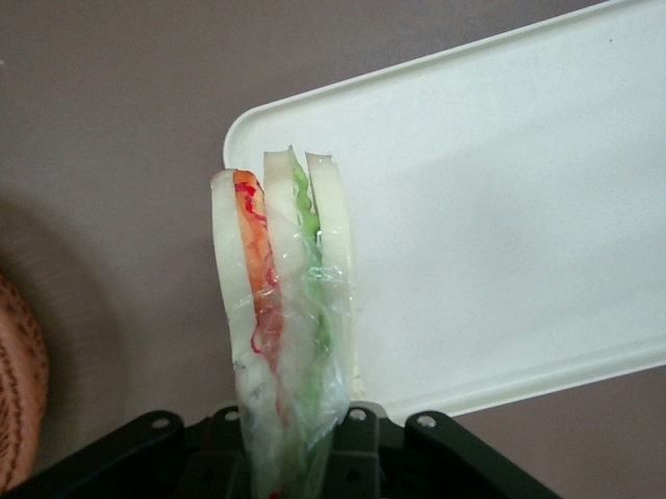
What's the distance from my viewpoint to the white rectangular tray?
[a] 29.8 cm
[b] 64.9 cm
[a]

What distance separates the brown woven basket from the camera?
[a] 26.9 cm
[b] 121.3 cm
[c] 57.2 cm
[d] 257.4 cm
[a]

